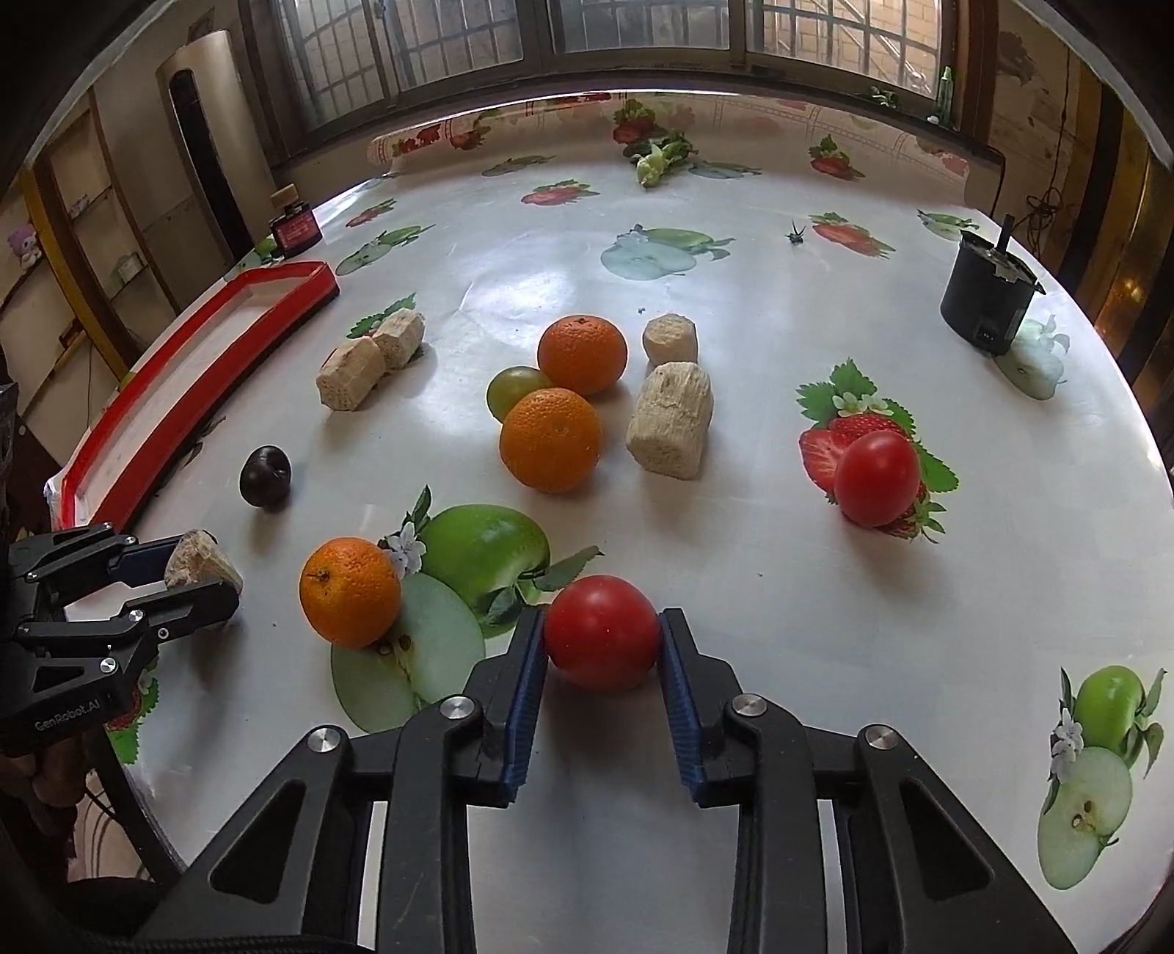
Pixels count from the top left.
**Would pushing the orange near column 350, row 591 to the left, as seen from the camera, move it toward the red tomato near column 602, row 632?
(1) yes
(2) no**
(2) no

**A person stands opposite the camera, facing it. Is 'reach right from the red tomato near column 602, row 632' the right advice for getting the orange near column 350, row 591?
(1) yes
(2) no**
(1) yes

